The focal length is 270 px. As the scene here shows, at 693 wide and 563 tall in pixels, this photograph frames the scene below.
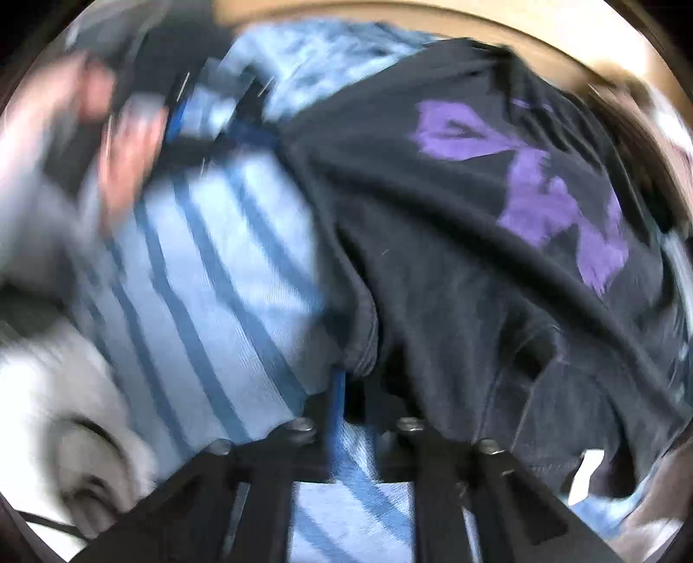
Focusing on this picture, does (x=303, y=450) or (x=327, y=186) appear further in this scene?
(x=327, y=186)

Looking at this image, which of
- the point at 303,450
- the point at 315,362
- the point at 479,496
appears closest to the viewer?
the point at 479,496

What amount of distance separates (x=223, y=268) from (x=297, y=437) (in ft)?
0.419

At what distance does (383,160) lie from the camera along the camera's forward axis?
0.587 ft

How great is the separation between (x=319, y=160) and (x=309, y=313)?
116 millimetres

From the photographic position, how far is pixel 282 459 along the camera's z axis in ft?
0.211

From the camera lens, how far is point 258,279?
160mm

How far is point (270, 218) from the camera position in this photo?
0.173 m

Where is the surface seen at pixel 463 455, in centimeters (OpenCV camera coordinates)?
(3.6, 4.8, 6.6)

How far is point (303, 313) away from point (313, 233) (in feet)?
0.176

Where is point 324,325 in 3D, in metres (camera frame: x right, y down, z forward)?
(-0.013, 0.015, 0.150)

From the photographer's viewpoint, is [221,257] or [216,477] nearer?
[216,477]

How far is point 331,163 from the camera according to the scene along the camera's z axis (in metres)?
0.178

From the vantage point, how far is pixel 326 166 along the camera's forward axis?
179mm

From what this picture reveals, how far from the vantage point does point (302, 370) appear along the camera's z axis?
0.463ft

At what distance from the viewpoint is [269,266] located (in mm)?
163

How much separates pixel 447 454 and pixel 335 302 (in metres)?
0.107

